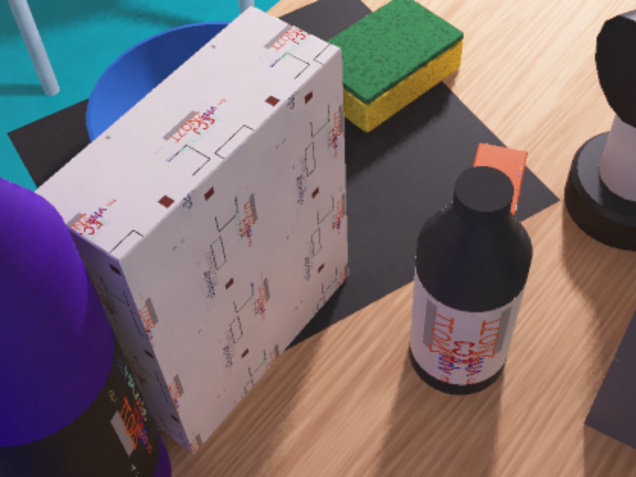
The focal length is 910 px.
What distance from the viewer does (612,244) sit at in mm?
633

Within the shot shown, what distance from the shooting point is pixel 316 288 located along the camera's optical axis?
59.6cm

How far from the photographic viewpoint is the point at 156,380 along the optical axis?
49.3 cm

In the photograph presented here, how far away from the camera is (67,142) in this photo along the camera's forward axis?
0.72m

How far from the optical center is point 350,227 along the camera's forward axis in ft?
2.16

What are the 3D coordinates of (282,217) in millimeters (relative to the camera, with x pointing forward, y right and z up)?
(503, -19, 12)

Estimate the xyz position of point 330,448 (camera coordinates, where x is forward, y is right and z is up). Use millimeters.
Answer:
(560, 7, -130)

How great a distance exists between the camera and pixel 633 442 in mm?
545

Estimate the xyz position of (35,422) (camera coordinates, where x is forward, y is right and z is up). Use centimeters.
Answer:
(39.3, -12.2, -8.0)

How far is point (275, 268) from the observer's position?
0.53 meters

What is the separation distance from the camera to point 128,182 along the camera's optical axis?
419mm

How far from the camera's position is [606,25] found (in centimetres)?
54.5
